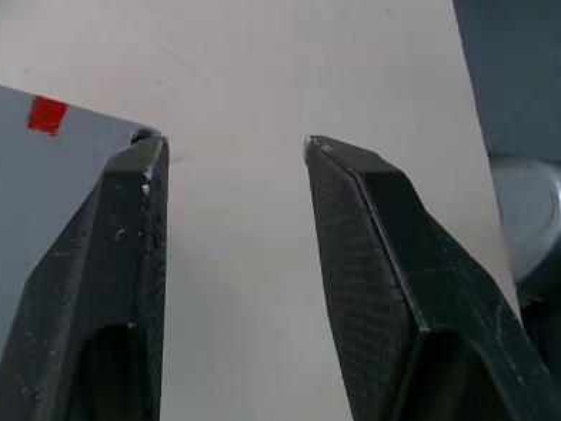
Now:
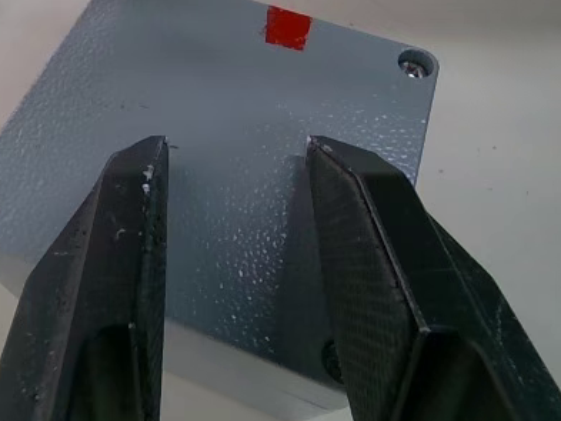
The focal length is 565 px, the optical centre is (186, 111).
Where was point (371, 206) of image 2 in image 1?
on the gripper
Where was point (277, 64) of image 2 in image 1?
[34, 148]
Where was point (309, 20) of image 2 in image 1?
[64, 106]
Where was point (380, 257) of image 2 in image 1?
on the gripper
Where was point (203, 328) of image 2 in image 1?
out of view
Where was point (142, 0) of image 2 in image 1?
out of view
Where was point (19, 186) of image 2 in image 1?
out of view
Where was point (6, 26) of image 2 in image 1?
out of view
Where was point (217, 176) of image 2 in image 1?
out of view
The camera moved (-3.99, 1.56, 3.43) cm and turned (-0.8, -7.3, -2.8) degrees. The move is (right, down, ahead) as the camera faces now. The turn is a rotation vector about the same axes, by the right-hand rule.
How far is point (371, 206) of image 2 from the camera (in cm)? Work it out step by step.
Same point in image 1: it moves with the camera, so can't triangulate
Depth ~ 7.2 cm
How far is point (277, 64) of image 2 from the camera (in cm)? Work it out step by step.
Same point in image 1: (34, 148)
Lens distortion: small
Corrected for the turn = (34, 148) rotated by (0.8, 7.3, 2.8) degrees = (108, 134)
Disparity in x = 108 - 277 = -169 px
Pixels from centre = 108 - 186 = -78 px
Depth = (focal length * move right - pixels from centre * move ahead) / disparity = (565 * (-3.99) - (-78) * 3.43) / (-169) = (-2254.35 - (-267.54)) / (-169) = -1986.81 / (-169) = 11.8 cm
